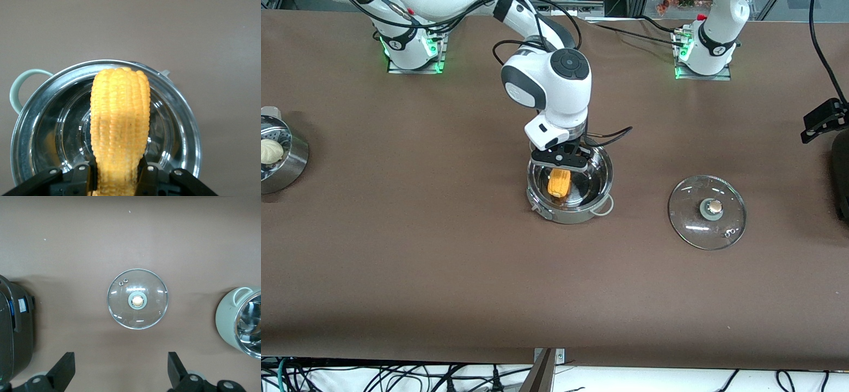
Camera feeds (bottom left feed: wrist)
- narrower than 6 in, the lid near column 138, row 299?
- No.
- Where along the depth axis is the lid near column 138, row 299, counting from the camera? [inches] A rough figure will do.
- 24 in.
